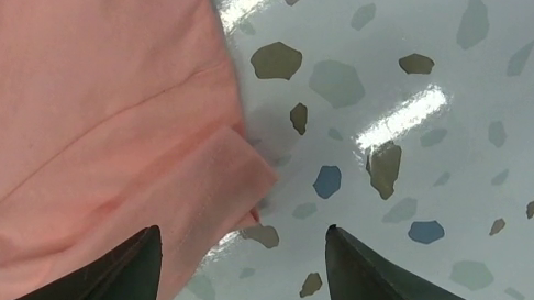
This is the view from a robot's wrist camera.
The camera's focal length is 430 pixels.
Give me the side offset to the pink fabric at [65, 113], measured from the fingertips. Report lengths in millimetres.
83 millimetres left
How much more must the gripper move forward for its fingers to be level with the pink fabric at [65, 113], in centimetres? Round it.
7 centimetres
